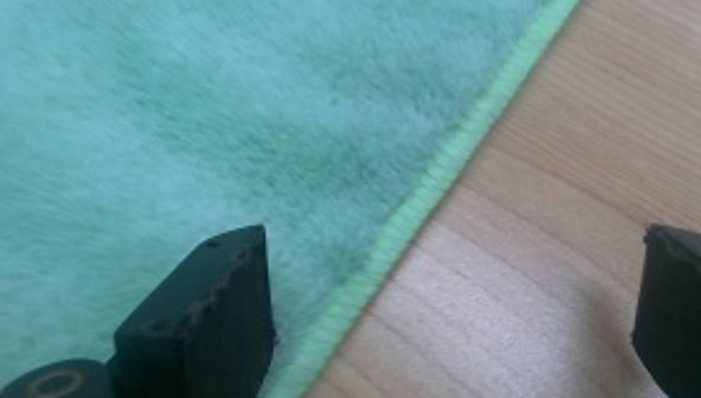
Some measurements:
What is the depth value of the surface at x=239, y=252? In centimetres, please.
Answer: ~8.5 cm
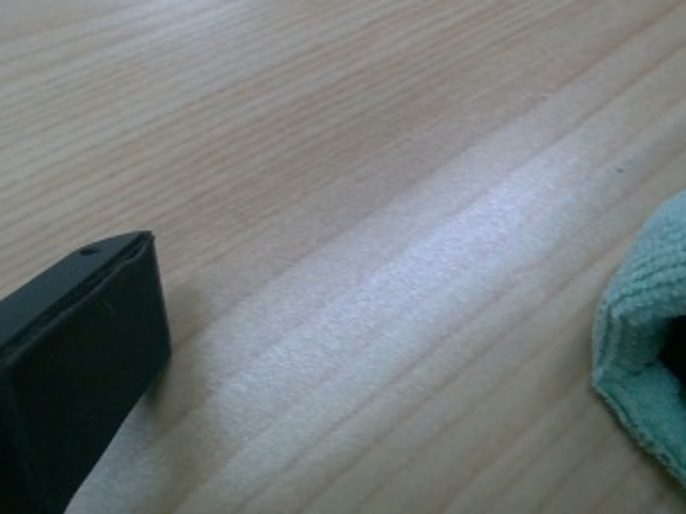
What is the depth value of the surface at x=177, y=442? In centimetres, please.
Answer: ~9.1 cm
